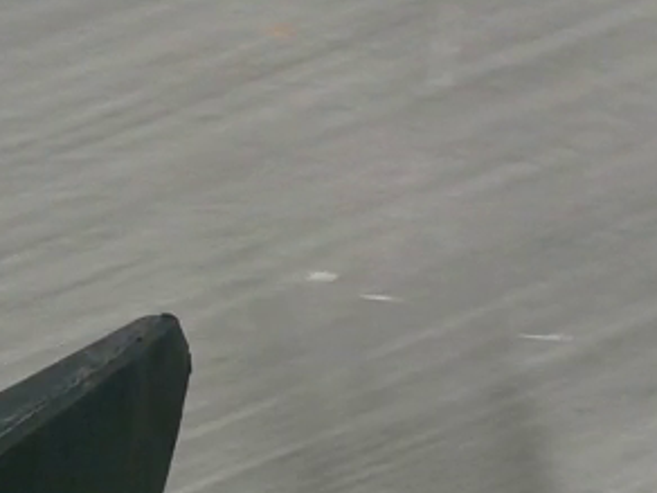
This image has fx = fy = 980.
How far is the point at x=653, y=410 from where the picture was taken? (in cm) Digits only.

26.0

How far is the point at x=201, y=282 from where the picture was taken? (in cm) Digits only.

29.3

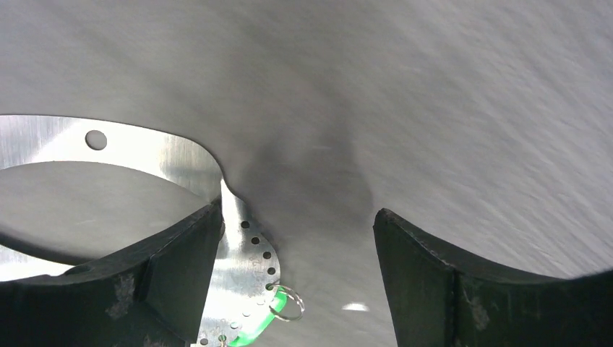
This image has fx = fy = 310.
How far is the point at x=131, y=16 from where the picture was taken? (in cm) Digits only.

12.0

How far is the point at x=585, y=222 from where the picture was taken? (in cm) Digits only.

17.9

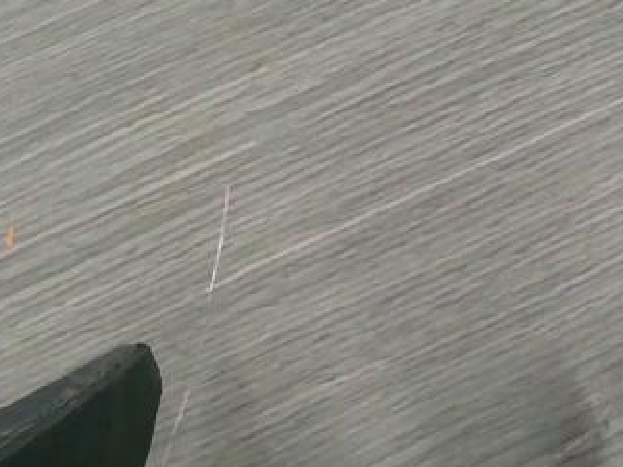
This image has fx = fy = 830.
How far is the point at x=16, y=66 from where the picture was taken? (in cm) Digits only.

24.5

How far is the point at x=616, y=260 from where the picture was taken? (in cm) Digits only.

19.1

